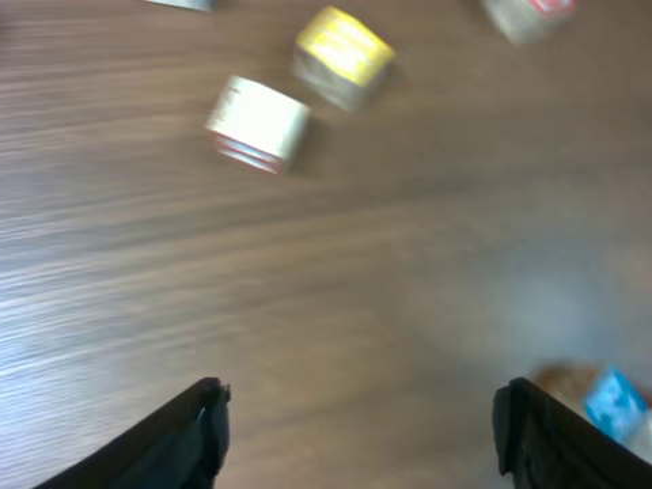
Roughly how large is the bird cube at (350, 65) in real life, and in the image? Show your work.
True size ≈ 5.1 cm
Endpoints: (305, 30), (375, 85)
Apparent size = sqrt((375 - 305)^2 + (85 - 30)^2) = 89 px
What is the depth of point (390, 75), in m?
0.260
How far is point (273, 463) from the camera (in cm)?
21.1
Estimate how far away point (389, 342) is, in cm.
23.3
